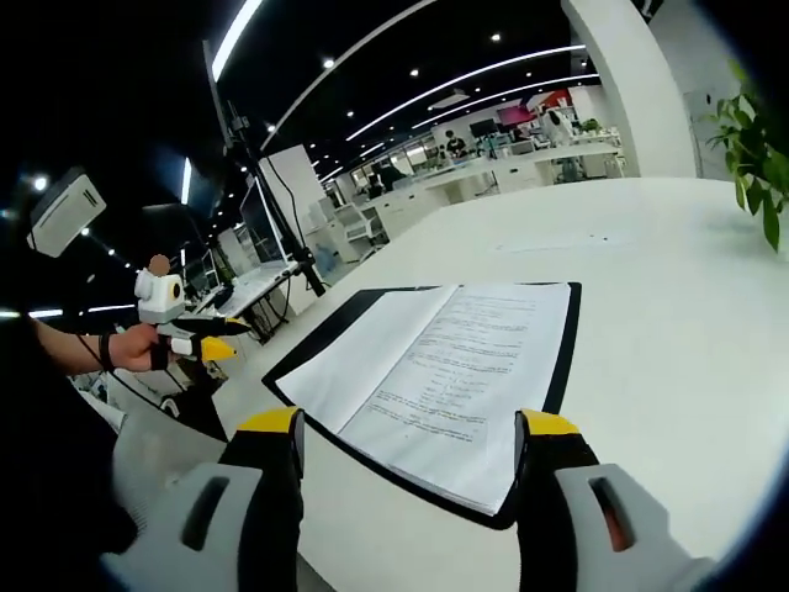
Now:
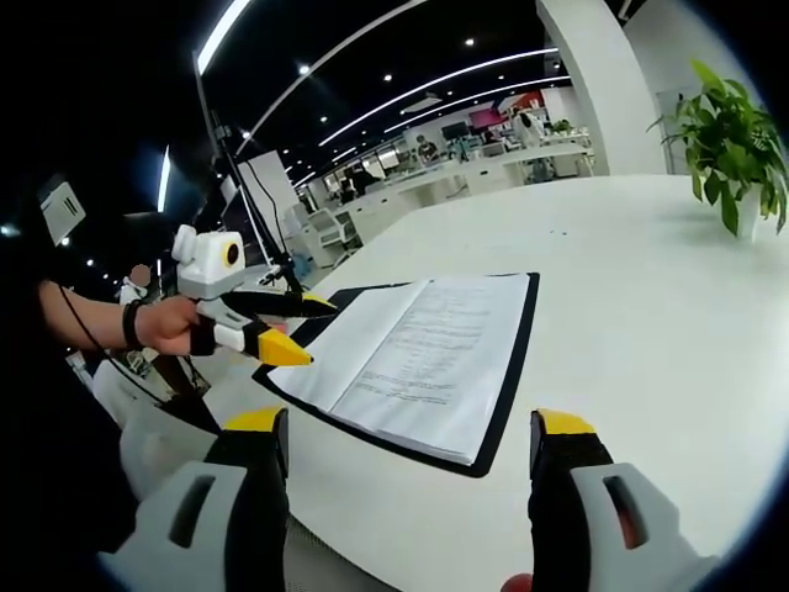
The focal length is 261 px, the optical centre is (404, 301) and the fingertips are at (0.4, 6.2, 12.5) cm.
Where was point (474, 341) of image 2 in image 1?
[508, 362]
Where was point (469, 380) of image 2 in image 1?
[501, 412]
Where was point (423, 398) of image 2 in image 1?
[445, 432]
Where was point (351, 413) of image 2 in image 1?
[362, 440]
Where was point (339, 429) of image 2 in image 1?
[349, 455]
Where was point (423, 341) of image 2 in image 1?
[449, 358]
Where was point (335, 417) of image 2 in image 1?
[345, 441]
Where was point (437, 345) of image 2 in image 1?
[465, 366]
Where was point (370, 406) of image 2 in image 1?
[384, 434]
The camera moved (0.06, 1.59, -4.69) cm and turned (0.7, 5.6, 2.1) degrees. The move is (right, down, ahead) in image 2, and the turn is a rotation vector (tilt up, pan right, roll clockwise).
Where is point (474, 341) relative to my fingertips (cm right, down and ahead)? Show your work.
Match in image 1: (508, 362)
Lens distortion: too large to triangulate
Depth ≈ 30.5 cm
Right of the camera ≈ 8.4 cm
Down from the camera ≈ 4.8 cm
From the fingertips = (right, down, depth) − fingertips = (8.4, 4.8, 30.5) − (0.4, 6.2, 12.5) = (8.0, -1.4, 18.0) cm
Between the fingers? no
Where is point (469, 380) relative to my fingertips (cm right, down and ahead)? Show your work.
Match in image 1: (501, 412)
Lens distortion: too large to triangulate
Depth ≈ 25.4 cm
Right of the camera ≈ 6.7 cm
Down from the camera ≈ 8.1 cm
From the fingertips = (right, down, depth) − fingertips = (6.7, 8.1, 25.4) − (0.4, 6.2, 12.5) = (6.3, 1.9, 12.9) cm
Between the fingers? no
